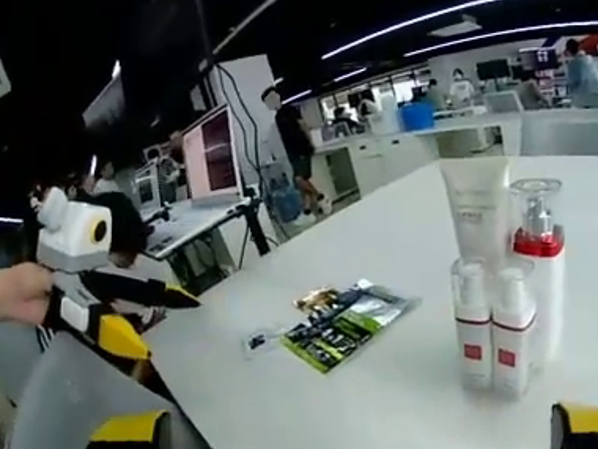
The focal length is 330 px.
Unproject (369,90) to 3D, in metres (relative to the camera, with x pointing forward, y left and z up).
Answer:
(5.075, -1.062, 2.234)

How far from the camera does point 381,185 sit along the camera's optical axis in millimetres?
3039

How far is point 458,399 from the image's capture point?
227mm

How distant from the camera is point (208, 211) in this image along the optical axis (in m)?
0.820

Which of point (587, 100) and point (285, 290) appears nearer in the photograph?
point (285, 290)

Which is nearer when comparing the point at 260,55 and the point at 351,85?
the point at 260,55

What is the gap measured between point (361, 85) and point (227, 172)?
5.050 meters

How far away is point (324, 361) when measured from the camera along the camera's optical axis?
1.127 feet

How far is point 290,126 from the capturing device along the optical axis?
391.0 centimetres

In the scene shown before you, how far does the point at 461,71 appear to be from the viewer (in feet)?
14.961

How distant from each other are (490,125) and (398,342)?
237.5cm

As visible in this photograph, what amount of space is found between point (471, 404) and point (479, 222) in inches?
5.94

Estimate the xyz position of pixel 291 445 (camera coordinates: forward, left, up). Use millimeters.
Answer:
(247, 14, -193)

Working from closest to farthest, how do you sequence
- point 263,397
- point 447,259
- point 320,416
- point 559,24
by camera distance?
point 320,416, point 263,397, point 447,259, point 559,24

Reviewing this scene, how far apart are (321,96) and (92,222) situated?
18.182 feet

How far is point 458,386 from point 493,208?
6.22 inches

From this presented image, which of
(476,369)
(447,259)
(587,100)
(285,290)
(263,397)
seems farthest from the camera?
(587,100)

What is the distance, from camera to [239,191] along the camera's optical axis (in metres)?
0.761

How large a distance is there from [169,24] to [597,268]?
2.989ft

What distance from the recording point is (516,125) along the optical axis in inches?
74.68

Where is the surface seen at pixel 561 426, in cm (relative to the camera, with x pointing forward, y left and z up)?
(6.0, -7.4, -5.7)

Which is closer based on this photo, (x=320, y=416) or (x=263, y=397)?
(x=320, y=416)

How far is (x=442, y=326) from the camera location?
0.324m
